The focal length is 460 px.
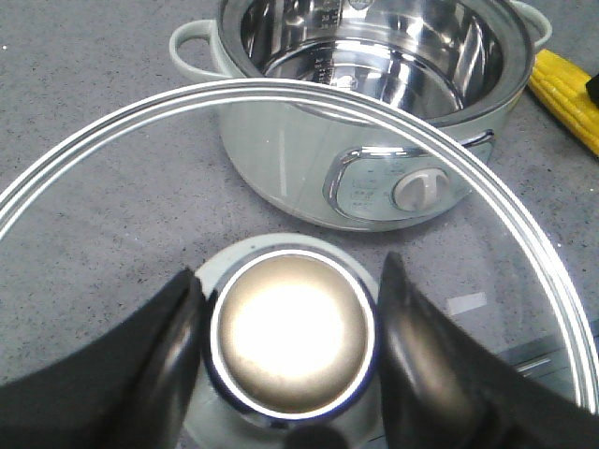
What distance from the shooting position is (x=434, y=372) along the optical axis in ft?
0.28

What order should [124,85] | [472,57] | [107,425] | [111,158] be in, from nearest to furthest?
[107,425]
[472,57]
[111,158]
[124,85]

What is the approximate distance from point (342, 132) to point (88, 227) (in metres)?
0.23

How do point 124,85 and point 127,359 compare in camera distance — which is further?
point 124,85

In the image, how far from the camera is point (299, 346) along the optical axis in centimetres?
10.6

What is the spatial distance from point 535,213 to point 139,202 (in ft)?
1.16

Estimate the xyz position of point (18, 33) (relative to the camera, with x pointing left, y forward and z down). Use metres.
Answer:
(0.326, 0.535, -0.197)

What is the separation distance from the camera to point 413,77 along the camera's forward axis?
44.3 centimetres

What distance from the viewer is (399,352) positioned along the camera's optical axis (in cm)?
9.8

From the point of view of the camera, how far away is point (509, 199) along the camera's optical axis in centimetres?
17.7

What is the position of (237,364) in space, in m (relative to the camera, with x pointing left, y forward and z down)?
(0.014, 0.103, 0.036)

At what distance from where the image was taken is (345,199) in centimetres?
32.6

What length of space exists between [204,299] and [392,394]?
0.05 metres

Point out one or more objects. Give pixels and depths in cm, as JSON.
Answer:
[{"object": "lid", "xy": [140, 122], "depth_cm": 17.3}, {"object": "pot", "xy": [374, 122], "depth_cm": 19.3}]

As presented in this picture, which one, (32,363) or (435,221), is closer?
(32,363)

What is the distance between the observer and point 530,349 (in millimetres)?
346

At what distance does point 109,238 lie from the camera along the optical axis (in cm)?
37.6

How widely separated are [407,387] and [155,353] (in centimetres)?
4.9
